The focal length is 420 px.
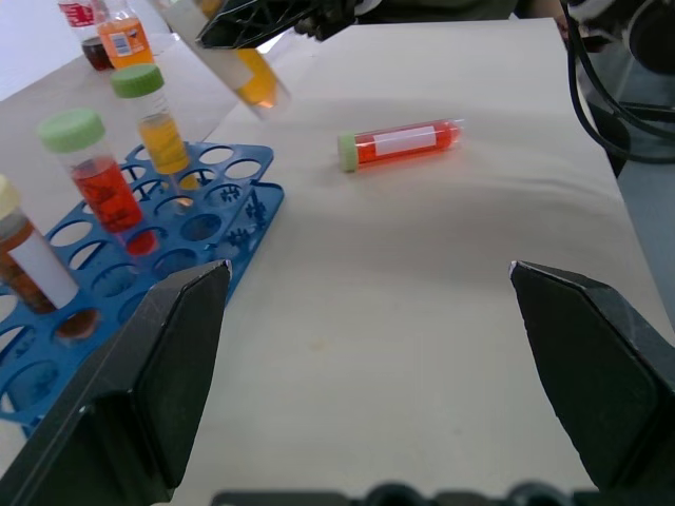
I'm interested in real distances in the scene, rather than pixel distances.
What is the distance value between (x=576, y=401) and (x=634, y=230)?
0.28 meters

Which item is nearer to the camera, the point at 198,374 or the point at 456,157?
the point at 198,374

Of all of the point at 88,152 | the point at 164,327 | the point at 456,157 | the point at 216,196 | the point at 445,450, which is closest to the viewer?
the point at 164,327

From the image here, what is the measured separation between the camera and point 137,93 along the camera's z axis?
0.29m

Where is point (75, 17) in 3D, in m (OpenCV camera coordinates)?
(-0.409, -0.373, 0.643)

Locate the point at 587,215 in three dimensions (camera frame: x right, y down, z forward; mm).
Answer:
(188, -30, 309)

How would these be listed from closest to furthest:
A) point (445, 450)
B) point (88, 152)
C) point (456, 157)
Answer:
1. point (445, 450)
2. point (88, 152)
3. point (456, 157)

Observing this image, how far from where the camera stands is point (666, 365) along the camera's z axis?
6.1 centimetres

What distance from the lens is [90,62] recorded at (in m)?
0.73

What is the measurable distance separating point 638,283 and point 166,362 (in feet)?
0.96

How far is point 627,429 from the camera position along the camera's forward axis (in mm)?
63

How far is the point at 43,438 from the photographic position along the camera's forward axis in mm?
54

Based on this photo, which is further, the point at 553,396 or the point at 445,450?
the point at 445,450

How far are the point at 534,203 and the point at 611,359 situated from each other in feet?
0.94

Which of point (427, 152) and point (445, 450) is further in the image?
point (427, 152)

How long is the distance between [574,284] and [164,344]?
74 millimetres

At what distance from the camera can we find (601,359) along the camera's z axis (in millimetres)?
69

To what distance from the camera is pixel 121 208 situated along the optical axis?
28.2 centimetres

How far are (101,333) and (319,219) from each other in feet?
0.59

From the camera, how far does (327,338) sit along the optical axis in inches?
10.24

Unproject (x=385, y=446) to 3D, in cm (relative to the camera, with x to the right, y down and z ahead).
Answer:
(2.4, 9.6, 20.8)

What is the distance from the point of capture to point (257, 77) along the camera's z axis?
0.28 meters

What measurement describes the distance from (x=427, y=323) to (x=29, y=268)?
0.743ft
